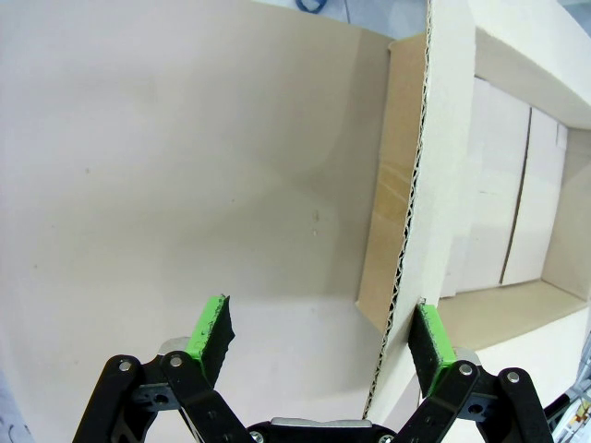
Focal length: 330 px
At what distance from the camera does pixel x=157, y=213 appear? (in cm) 24.7 centimetres.
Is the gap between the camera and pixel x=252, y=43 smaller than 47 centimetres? Yes.
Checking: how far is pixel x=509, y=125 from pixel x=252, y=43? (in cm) 30.1 centimetres.
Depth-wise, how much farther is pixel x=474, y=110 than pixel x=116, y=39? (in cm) 9.7 centimetres.
